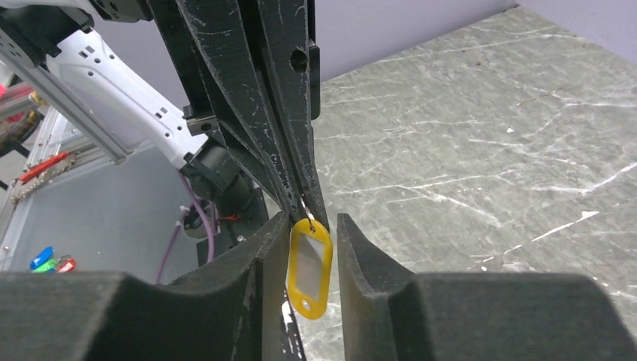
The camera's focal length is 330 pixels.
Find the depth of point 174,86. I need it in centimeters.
69.1 centimeters
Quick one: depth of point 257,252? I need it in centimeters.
9.5 centimeters
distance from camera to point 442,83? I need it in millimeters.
658 millimeters
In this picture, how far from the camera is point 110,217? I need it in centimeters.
63.1 centimeters
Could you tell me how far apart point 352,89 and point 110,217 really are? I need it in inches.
21.9 inches
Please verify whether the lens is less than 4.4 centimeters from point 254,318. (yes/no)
no
